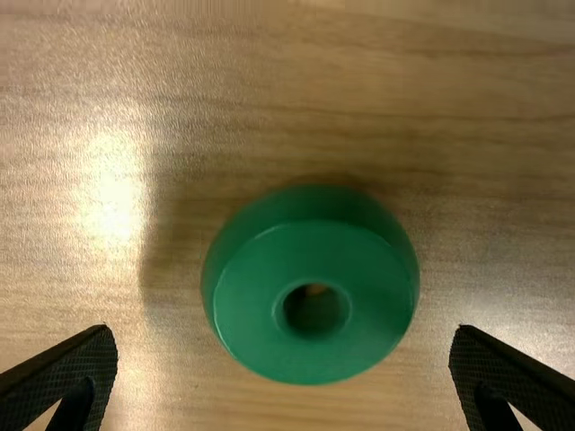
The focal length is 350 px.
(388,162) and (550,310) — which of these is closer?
(388,162)

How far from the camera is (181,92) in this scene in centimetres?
8.5

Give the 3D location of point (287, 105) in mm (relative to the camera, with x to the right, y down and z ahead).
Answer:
(1, -28, 87)

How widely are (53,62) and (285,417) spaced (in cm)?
13.5

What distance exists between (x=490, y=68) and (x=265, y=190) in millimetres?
64

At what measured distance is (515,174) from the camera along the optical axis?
9.6cm

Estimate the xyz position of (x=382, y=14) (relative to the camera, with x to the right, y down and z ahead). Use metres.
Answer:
(0.023, -0.047, 0.079)

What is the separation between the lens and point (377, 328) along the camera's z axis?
90 mm

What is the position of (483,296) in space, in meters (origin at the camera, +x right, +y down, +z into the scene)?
(0.065, 0.026, 0.112)

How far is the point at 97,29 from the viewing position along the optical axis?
0.258 feet

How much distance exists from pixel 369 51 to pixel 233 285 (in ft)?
0.212

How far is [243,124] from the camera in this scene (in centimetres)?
8.8

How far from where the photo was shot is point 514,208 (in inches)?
3.92

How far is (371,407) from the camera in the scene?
5.11 inches

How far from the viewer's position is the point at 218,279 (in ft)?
0.276

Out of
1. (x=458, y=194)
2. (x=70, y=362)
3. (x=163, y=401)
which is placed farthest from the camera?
(x=163, y=401)

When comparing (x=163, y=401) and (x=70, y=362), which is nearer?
(x=70, y=362)

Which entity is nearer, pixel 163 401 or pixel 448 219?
pixel 448 219

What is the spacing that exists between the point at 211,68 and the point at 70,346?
72 mm

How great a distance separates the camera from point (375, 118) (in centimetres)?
8.9

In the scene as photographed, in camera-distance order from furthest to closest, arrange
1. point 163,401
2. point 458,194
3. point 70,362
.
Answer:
point 163,401 → point 458,194 → point 70,362

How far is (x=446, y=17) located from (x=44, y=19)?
0.092 metres

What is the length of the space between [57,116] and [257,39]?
53 mm
